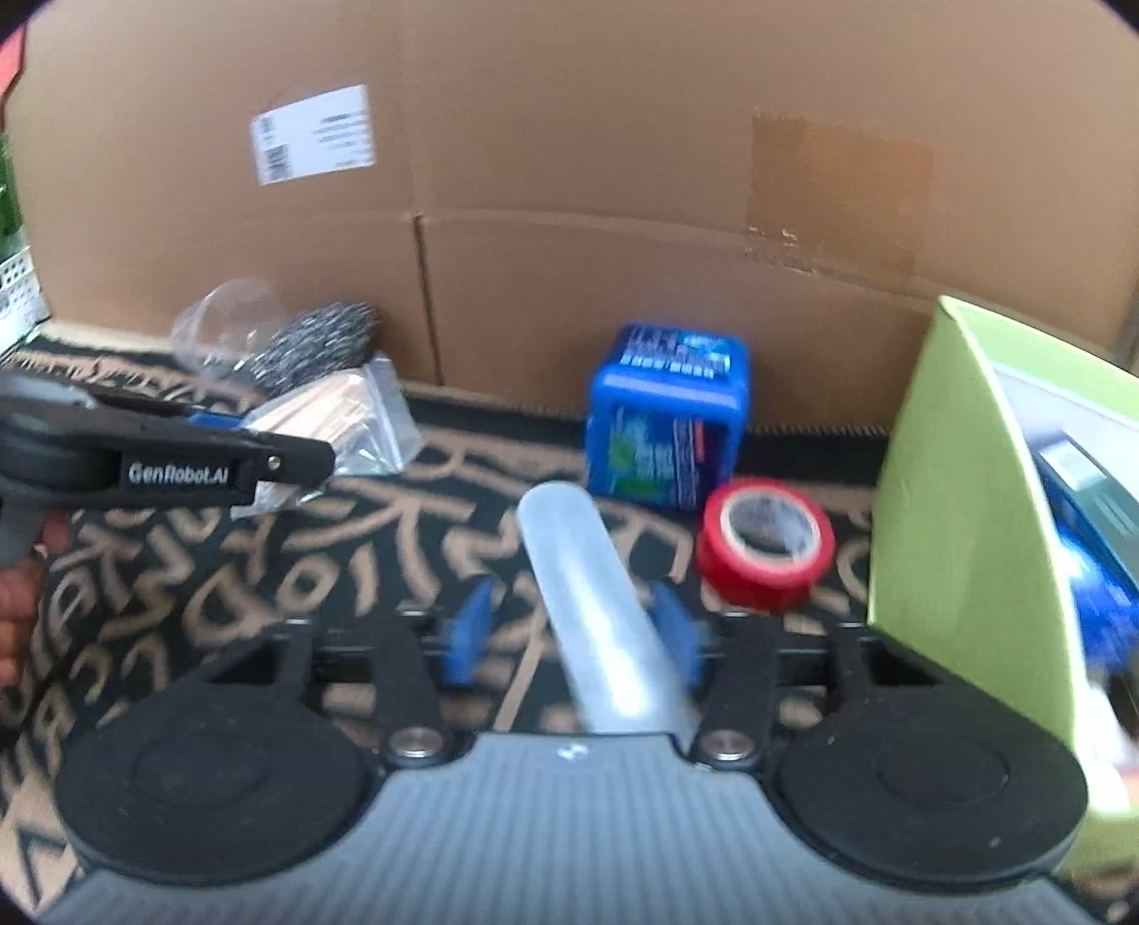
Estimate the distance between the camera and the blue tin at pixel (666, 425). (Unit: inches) 6.9
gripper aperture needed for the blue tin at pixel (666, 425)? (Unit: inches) 2.1
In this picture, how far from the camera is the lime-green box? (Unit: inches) 3.7
